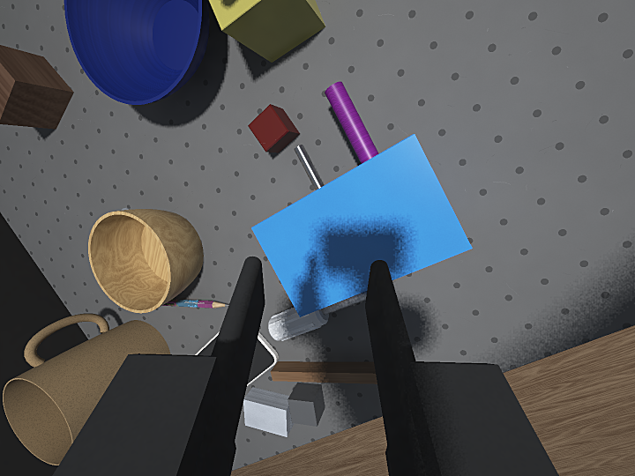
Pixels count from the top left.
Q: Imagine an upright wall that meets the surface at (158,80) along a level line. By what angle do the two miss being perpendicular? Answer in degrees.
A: 50 deg
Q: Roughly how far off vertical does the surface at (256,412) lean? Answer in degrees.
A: 90 deg
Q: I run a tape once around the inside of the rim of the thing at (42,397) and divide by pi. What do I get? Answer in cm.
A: 10 centimetres
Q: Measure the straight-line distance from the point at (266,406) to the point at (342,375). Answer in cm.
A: 11 centimetres
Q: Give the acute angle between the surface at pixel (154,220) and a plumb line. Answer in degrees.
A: 2 deg
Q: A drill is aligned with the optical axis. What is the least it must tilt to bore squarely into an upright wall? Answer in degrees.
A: 67 deg
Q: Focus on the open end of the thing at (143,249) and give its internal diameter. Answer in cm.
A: 10 centimetres
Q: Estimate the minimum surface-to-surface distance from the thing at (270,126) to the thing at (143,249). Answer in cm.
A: 13 centimetres
